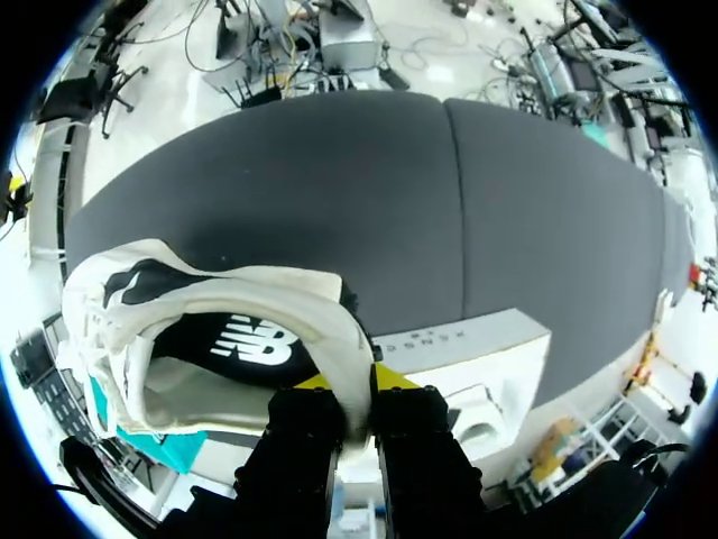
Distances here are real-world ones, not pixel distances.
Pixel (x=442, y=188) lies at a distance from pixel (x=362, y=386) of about 31.0 cm.
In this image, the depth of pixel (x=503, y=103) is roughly 89.9 cm.
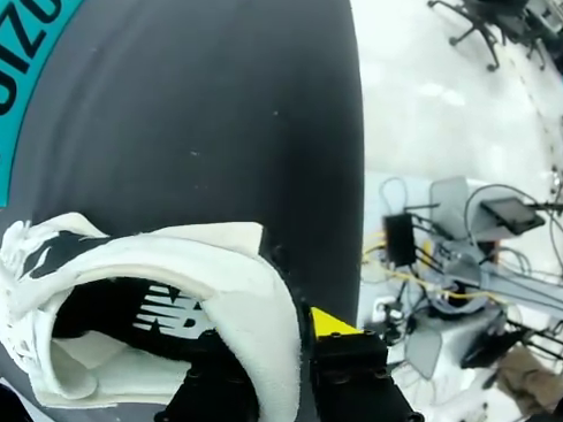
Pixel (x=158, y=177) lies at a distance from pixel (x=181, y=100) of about 6.2 cm.
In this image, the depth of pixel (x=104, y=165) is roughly 15.9 cm.
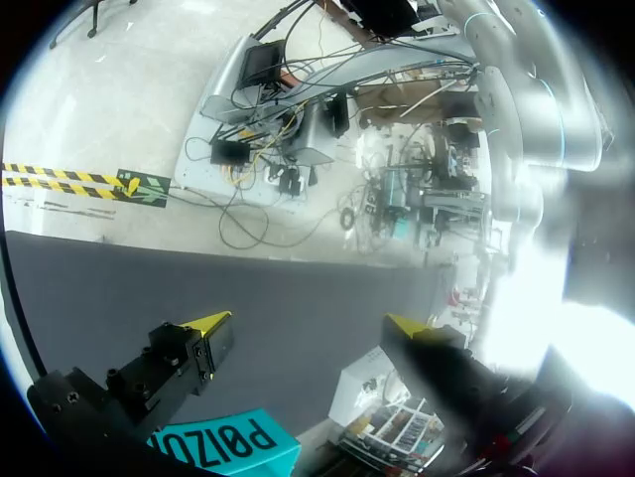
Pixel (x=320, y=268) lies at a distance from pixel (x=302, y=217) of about 96.6 cm.
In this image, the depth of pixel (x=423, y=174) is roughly 210.9 cm.
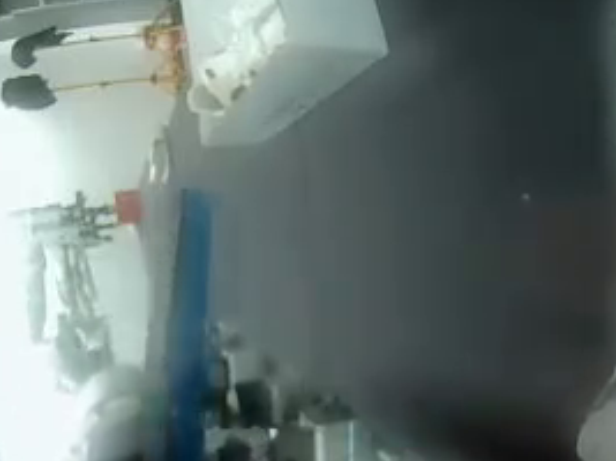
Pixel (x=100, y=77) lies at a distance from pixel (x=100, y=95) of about 21.4 cm.
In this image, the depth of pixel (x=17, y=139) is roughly 425.7 cm.
